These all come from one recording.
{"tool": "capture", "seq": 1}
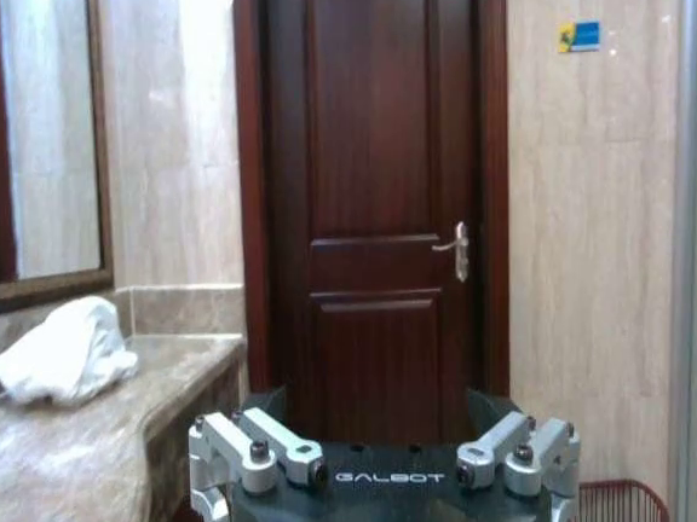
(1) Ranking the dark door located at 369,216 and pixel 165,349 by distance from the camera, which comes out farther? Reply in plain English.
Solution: The dark door located at 369,216 is the farther one.
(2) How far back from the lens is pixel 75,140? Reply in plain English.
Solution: About 129 centimeters from the camera.
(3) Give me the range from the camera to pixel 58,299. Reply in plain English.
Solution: Depth: 99 centimeters.
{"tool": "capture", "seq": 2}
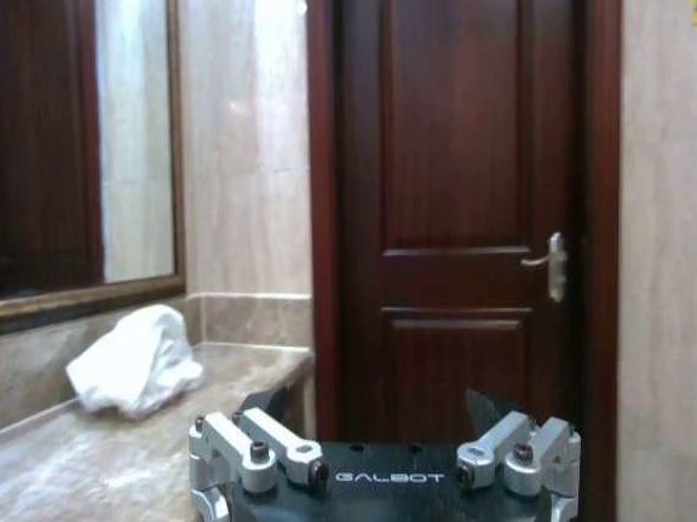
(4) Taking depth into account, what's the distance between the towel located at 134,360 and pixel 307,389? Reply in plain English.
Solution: About 54 centimeters apart.
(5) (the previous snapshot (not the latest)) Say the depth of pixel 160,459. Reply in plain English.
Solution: The depth is 80 centimeters.
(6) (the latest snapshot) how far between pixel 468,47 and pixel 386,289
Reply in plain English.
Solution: About 60 centimeters apart.
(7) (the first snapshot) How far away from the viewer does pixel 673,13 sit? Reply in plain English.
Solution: 117 centimeters.
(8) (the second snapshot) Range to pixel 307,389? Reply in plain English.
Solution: I'd say 121 centimeters.
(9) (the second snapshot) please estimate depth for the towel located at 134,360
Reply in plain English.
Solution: 78 centimeters.
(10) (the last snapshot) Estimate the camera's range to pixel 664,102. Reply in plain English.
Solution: Roughly 97 centimeters from the viewpoint.
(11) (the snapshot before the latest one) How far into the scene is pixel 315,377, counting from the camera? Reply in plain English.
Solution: I'd say 138 centimeters.
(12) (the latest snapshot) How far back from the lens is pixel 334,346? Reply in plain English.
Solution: Around 119 centimeters.
